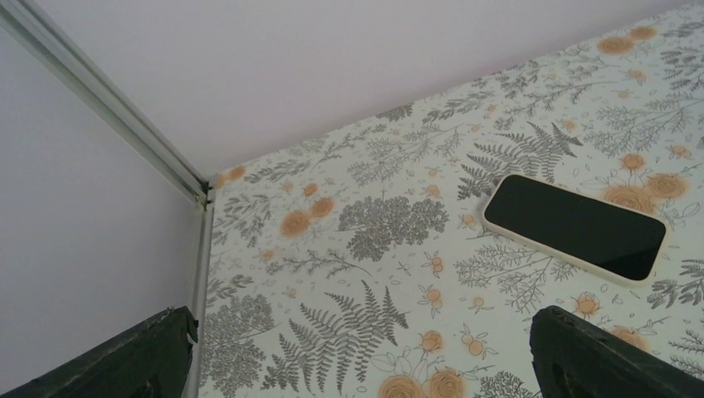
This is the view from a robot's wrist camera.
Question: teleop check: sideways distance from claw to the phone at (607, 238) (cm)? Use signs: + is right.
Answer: 22.8

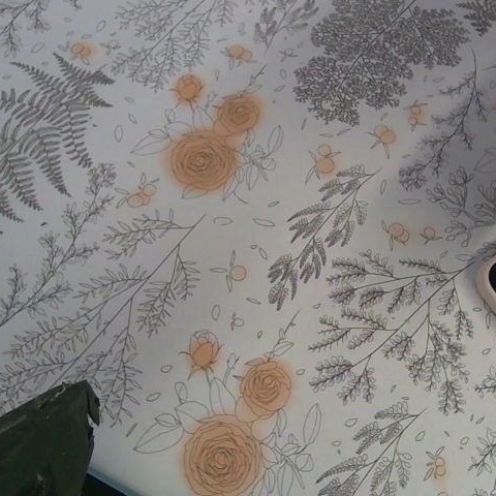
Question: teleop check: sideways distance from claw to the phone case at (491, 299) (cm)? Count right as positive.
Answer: 11.0

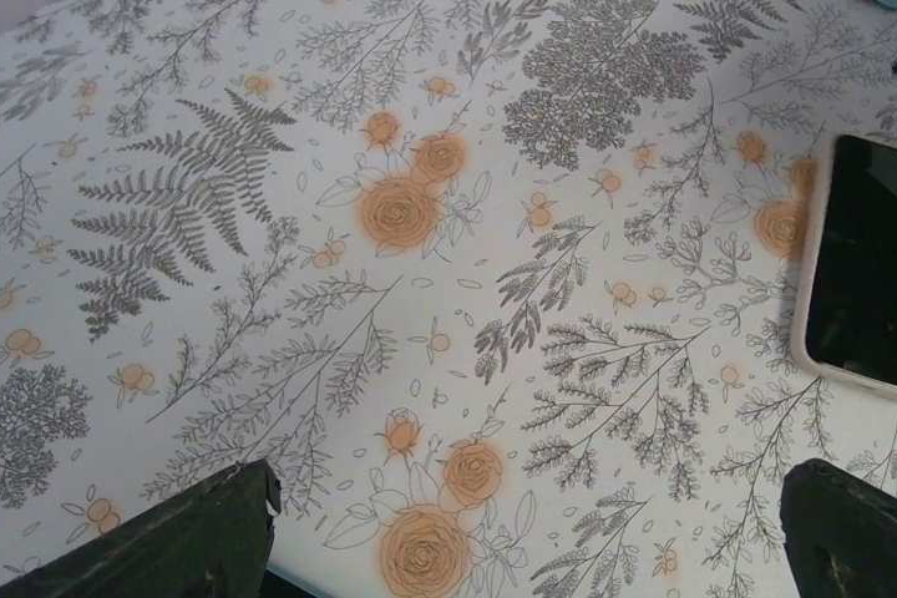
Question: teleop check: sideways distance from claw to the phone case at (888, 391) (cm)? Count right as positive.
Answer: 18.7

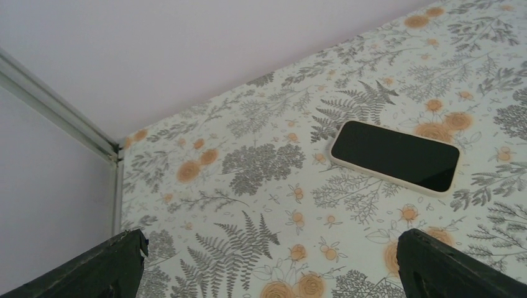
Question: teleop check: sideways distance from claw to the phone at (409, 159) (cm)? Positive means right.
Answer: 17.8

